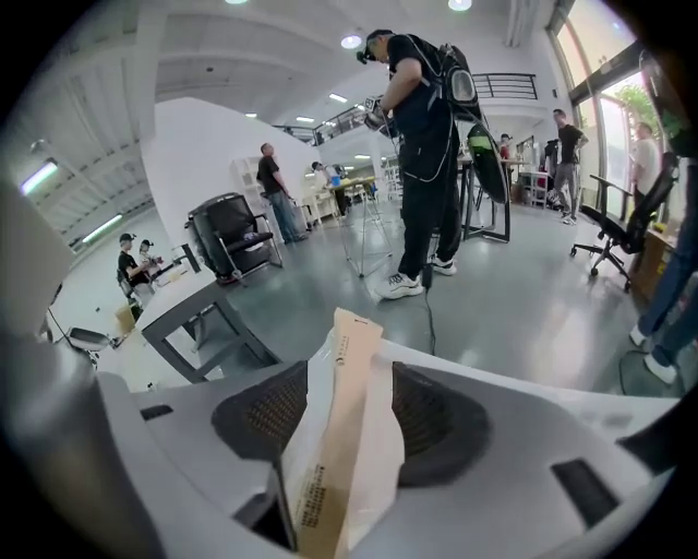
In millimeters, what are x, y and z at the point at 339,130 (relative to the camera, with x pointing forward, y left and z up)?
(4643, 324, 5506)

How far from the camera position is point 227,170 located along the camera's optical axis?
2.286m

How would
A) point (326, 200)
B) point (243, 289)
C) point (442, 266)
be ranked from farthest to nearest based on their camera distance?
1. point (326, 200)
2. point (243, 289)
3. point (442, 266)

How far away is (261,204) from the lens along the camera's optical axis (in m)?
2.915

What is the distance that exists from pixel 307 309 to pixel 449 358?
2.789 feet

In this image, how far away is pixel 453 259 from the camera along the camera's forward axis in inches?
45.18

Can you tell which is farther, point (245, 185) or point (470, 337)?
point (245, 185)

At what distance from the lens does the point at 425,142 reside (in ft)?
1.803

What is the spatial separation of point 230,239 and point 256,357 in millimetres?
1461

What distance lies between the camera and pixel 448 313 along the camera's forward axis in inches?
28.90

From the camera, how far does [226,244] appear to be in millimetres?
1564

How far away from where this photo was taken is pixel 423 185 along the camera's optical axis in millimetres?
649

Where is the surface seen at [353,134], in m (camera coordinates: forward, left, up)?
(4.561, -0.179, 5.168)

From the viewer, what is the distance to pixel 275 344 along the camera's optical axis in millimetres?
851

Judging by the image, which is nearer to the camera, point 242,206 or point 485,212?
point 242,206

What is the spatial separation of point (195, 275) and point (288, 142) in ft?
14.090

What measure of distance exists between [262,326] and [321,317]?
16.78 inches

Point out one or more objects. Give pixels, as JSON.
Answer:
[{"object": "pack", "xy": [326, 480]}]
